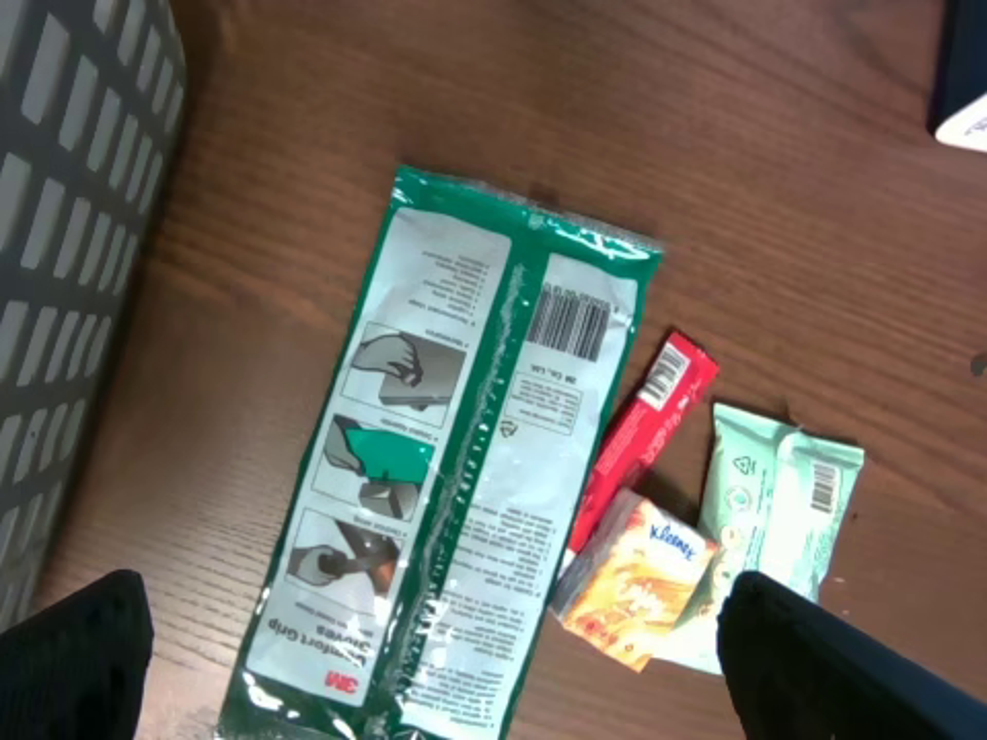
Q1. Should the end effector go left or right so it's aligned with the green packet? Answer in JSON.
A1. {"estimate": "right"}

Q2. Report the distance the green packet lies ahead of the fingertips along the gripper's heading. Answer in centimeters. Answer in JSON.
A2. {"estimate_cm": 20.1}

